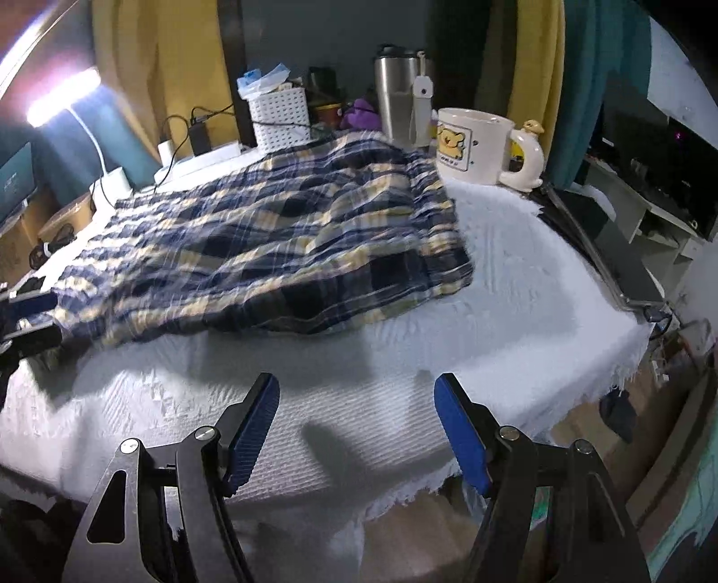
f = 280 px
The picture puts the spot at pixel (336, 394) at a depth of 130 mm.
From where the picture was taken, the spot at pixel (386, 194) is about 179 mm away.
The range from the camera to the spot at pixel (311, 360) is 144 mm.
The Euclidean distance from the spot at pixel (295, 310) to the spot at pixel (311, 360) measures 29 mm.
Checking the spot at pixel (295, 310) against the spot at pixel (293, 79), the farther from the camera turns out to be the spot at pixel (293, 79).
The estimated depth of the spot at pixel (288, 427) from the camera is 119 mm.
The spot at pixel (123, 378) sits 137 mm from the camera.
